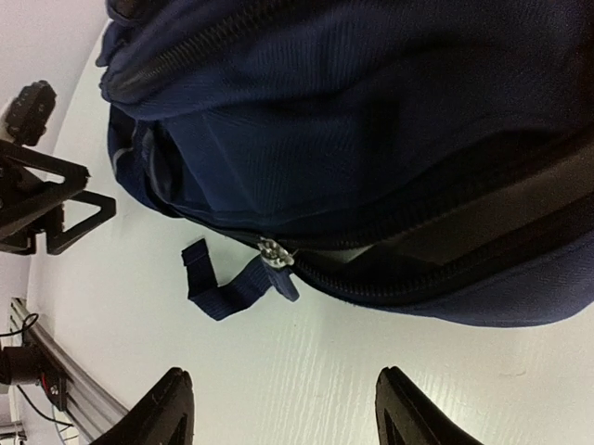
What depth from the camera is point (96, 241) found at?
0.35m

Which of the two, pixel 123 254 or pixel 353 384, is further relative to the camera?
pixel 123 254

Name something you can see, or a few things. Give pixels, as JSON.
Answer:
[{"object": "student bag", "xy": [371, 111]}]

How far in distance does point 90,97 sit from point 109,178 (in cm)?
23.3

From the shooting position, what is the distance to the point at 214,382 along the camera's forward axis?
0.23m

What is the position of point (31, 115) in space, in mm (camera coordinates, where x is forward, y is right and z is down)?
(194, -215, -90)

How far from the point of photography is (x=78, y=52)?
0.53 metres

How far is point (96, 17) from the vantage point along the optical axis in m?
0.54

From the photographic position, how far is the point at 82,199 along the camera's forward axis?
235 mm

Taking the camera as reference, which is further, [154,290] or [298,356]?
[154,290]

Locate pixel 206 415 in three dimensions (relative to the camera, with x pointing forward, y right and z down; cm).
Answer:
(22.9, -7.0, 16.2)

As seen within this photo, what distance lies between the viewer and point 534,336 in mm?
138

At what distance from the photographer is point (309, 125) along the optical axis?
11.3cm

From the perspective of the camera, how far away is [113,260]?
12.74 inches

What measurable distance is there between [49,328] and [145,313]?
284 millimetres

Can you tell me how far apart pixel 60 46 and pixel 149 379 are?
0.67 metres

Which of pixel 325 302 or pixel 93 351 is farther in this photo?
pixel 93 351

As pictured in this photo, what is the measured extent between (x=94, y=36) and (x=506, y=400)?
34.85 inches
